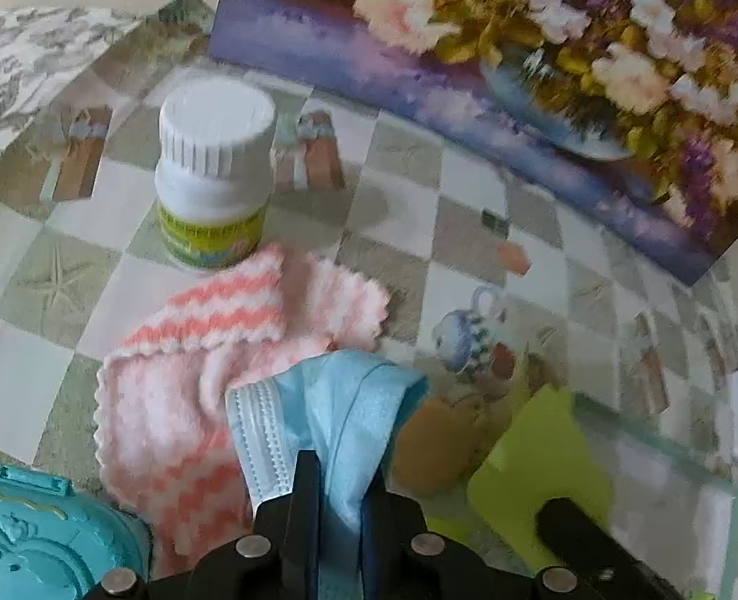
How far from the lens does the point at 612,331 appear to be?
0.331 meters

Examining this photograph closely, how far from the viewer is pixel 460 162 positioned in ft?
1.185

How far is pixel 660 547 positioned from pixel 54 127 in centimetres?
56.9

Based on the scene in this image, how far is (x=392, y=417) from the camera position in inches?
4.07

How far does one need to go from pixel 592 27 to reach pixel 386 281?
286 millimetres

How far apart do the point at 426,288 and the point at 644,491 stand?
240 mm

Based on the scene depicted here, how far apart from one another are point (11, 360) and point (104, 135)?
17.5 cm

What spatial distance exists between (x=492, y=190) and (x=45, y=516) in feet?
1.220

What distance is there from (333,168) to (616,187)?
11.21 inches

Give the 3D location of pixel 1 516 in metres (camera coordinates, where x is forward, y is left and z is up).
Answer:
(0.082, 0.111, -0.062)

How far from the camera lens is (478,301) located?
0.960 ft

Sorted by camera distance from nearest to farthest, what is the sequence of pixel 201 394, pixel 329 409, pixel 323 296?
pixel 329 409 → pixel 201 394 → pixel 323 296

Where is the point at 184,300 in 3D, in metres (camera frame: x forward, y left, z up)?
(0.209, 0.095, 0.001)

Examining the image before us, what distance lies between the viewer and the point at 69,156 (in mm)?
235

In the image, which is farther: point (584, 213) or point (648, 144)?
point (584, 213)

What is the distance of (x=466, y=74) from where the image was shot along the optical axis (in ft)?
1.081

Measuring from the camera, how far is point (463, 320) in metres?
0.281

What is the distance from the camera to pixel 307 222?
10.95 inches

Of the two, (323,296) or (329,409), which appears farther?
(323,296)

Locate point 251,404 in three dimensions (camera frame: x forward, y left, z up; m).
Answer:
(0.125, 0.036, -0.032)

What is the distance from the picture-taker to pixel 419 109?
359 millimetres

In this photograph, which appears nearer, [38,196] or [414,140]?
[38,196]

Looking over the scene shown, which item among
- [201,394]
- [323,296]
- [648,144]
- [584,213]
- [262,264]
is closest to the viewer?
[201,394]
